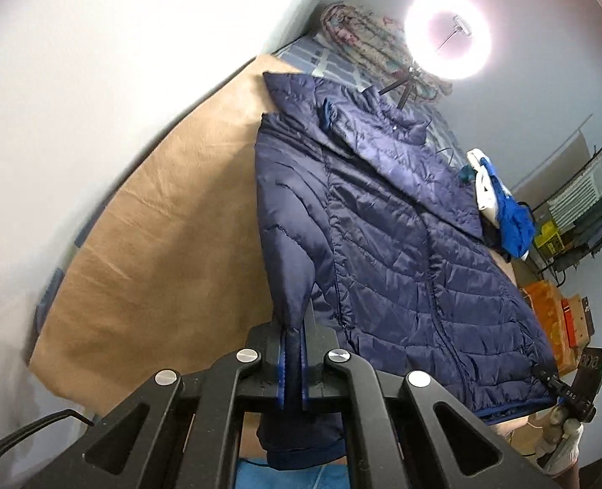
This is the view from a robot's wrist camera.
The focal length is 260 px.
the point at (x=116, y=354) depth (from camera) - 16.0 centimeters
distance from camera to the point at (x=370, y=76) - 100.5 centimeters
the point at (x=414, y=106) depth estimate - 108.6 centimeters
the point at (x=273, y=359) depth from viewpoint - 7.5 centimeters
